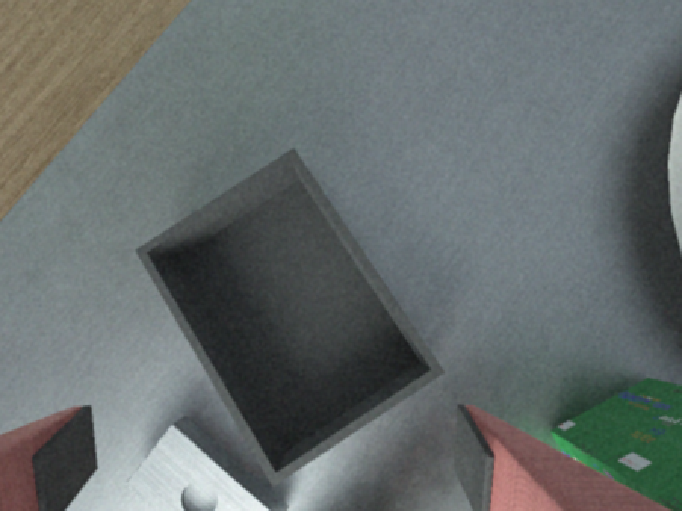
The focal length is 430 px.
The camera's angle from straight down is 8 degrees.
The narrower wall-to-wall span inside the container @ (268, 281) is 7.5 cm.
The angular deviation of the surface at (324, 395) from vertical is 90 degrees.
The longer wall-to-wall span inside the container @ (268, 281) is 10.7 cm.
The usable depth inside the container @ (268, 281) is 2.8 cm.
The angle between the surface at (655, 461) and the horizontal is 90 degrees.
